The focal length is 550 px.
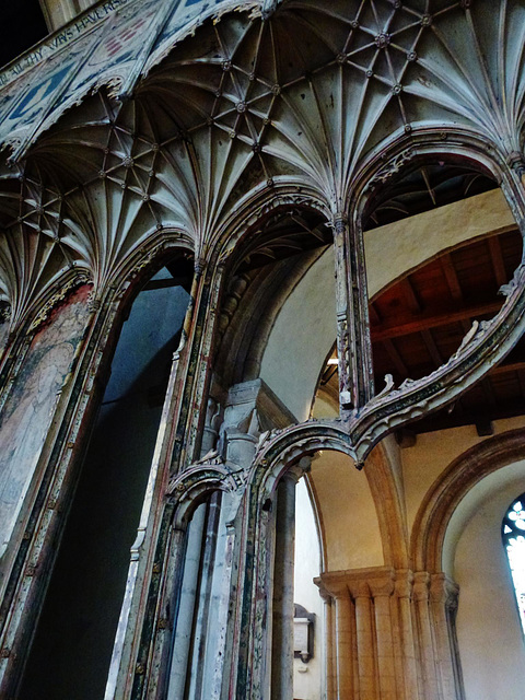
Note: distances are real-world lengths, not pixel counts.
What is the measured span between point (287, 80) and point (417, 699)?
330 inches

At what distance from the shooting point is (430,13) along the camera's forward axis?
14.3 ft

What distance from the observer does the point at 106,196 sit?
5.91m

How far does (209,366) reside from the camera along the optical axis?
445cm

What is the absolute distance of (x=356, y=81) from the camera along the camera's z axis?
4.79 m

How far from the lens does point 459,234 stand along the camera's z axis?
5754 mm

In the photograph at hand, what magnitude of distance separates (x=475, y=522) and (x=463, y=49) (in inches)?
347

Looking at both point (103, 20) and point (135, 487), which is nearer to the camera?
point (135, 487)

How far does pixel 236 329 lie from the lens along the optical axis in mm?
5430

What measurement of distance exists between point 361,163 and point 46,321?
12.6ft

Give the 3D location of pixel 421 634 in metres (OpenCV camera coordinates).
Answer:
(2.54, 4.55, 8.72)

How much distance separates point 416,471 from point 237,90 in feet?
25.3

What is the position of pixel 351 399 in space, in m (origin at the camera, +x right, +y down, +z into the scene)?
(0.58, 0.33, 3.58)

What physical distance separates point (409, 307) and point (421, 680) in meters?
5.67

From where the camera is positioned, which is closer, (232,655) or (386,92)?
(232,655)

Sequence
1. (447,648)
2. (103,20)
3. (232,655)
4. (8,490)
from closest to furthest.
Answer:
(232,655)
(8,490)
(103,20)
(447,648)

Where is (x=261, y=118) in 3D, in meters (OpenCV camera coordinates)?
(-0.01, -2.15, 5.07)

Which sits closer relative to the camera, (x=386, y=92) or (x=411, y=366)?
(x=386, y=92)

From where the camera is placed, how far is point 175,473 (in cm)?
391

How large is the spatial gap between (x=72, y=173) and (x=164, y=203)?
3.74ft

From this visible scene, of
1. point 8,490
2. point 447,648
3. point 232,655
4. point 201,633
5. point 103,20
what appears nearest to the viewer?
point 232,655

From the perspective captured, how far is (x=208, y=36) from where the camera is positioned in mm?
4824

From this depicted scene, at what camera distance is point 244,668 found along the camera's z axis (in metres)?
3.03
